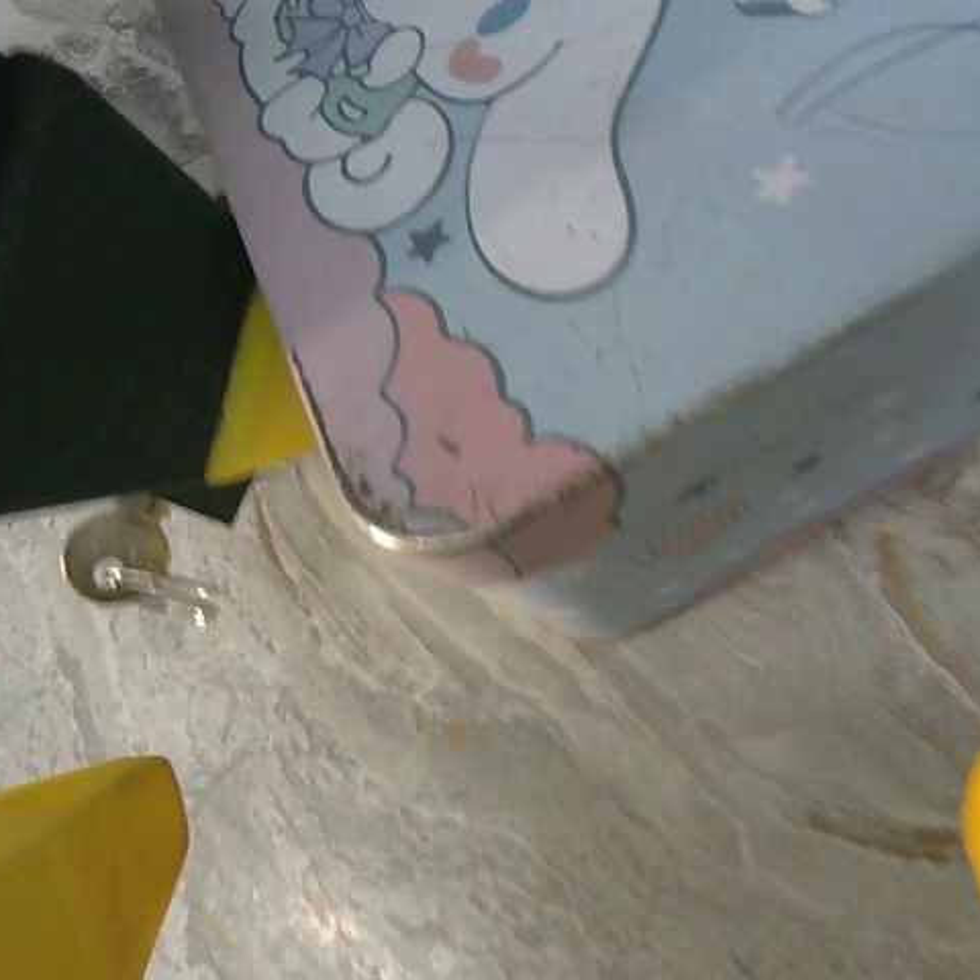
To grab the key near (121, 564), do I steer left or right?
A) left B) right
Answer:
A) left
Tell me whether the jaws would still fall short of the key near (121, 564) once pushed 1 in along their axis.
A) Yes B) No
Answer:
A) Yes
